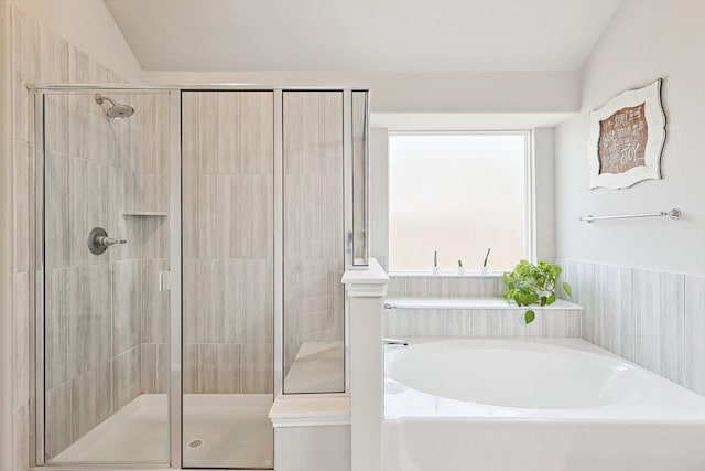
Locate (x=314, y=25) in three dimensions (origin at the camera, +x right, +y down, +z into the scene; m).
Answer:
(-0.22, -1.21, 2.57)

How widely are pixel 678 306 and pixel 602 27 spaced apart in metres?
1.60

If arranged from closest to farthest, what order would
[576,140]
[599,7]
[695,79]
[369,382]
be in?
[369,382]
[695,79]
[599,7]
[576,140]

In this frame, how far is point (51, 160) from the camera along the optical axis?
6.41 ft

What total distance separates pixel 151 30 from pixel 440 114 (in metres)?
1.79

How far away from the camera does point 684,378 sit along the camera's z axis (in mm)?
1949

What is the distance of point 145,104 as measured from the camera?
77.2 inches

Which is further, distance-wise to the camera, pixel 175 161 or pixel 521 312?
pixel 521 312

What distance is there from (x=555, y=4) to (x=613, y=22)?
0.35m

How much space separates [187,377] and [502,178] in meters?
2.49

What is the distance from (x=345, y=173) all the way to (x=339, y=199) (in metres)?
0.11

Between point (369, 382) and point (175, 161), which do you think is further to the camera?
point (175, 161)

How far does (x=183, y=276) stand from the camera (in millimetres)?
1945

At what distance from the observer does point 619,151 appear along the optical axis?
238 centimetres

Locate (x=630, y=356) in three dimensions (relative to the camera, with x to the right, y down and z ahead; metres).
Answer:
(1.46, 0.64, 2.33)

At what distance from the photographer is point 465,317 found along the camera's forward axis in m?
2.77

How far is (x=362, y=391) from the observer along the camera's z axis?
5.18 feet

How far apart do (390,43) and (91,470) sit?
2.63 m

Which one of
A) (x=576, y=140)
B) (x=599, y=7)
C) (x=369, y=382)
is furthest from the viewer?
(x=576, y=140)

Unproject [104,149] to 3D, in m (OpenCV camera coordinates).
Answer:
(-1.15, -0.40, 2.06)

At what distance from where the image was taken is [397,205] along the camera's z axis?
3264mm

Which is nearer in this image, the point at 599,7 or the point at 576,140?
the point at 599,7

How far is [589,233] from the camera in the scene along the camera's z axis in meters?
2.72
